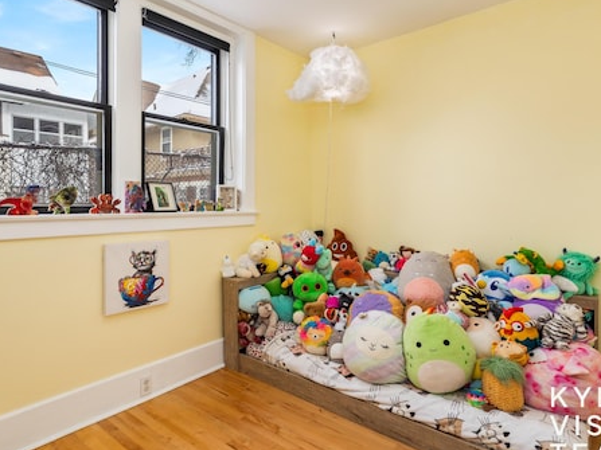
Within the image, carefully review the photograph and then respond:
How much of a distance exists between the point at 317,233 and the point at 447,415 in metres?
1.90

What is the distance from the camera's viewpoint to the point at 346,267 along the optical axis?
9.44 ft

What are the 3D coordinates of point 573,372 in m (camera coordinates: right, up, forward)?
(1.20, -0.65, 1.79)

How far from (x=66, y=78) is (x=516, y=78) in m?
2.80

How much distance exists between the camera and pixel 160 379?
7.43 feet

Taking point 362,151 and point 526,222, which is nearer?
point 526,222

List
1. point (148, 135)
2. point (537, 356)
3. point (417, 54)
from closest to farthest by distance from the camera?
1. point (537, 356)
2. point (148, 135)
3. point (417, 54)

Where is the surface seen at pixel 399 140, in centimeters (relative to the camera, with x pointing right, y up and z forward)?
(78, 68, 301)

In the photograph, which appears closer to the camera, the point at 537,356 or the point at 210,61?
the point at 537,356

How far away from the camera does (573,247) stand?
2.41 m

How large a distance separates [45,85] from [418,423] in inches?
101

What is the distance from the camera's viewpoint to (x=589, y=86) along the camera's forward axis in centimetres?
231

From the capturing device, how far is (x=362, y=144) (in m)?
3.20

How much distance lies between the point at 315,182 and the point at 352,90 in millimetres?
1005

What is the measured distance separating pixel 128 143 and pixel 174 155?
1.35ft

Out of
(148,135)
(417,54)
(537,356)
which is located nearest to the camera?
(537,356)

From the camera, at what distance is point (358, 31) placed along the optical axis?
9.33ft

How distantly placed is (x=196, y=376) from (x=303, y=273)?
39.9 inches

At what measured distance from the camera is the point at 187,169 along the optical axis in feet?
8.56

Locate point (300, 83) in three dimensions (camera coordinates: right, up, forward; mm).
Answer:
(-11, 1059, 2727)

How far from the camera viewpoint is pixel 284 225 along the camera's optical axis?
324cm

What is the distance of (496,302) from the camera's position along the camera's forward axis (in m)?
2.30

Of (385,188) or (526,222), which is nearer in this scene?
(526,222)
